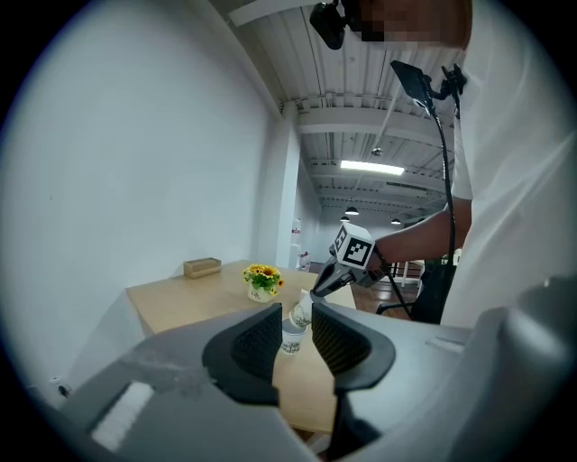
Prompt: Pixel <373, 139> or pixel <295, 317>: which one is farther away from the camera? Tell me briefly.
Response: Between pixel <373, 139> and pixel <295, 317>, the one lying at greater depth is pixel <373, 139>.

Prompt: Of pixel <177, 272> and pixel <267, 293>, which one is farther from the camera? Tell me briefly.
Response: Between pixel <267, 293> and pixel <177, 272>, the greater distance from the camera belongs to pixel <177, 272>.

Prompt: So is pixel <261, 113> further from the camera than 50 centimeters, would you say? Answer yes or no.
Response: Yes.

